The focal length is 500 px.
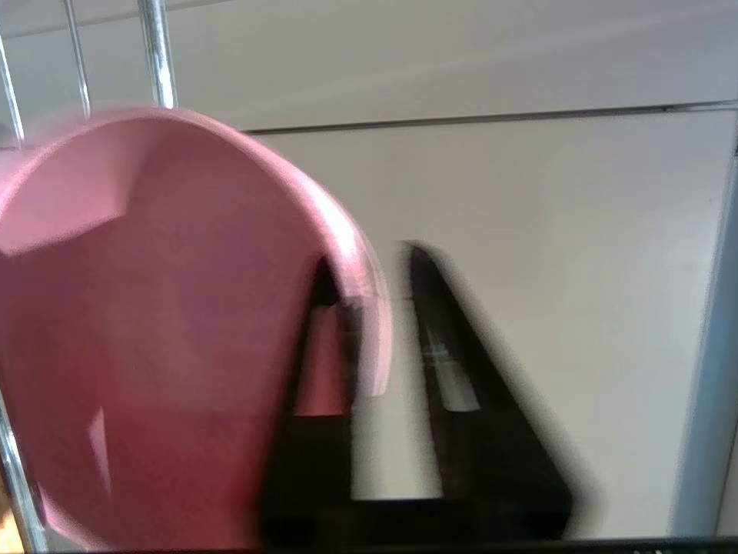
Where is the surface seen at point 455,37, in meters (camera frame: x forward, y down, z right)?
(0.215, -0.102, 0.037)

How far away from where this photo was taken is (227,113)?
25.0 cm

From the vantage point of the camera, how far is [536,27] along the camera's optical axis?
20.8 centimetres

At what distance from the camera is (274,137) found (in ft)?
0.82

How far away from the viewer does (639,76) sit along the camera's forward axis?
0.672ft

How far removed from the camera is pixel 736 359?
26.1 cm

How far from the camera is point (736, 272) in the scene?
0.25 m

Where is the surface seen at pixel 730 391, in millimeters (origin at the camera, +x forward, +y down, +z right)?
(266, 60, 188)

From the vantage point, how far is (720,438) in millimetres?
275

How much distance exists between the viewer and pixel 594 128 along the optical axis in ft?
0.70

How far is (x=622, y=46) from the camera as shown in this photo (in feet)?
0.67
